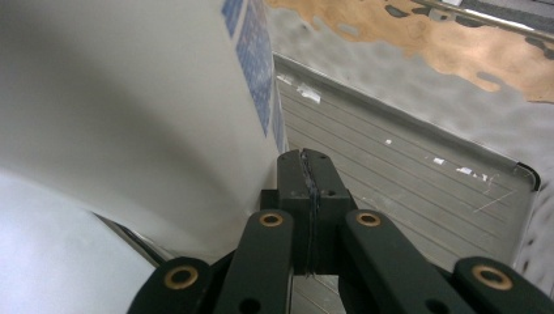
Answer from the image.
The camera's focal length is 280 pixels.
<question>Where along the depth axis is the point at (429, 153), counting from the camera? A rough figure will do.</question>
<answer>17 centimetres</answer>
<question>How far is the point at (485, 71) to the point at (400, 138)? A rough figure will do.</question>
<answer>6 centimetres</answer>
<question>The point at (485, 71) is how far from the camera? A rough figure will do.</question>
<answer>14 centimetres</answer>
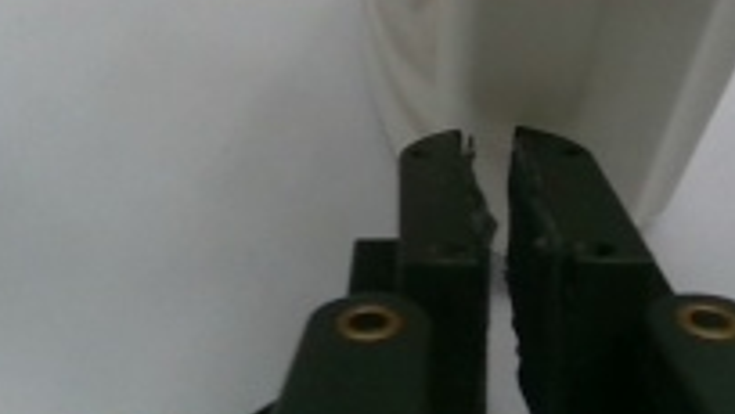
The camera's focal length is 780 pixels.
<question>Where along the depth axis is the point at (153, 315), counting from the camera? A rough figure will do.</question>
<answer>14 centimetres</answer>
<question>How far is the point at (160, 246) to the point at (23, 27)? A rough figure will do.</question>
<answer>7 centimetres</answer>
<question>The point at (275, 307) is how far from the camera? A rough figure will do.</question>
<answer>14 centimetres</answer>
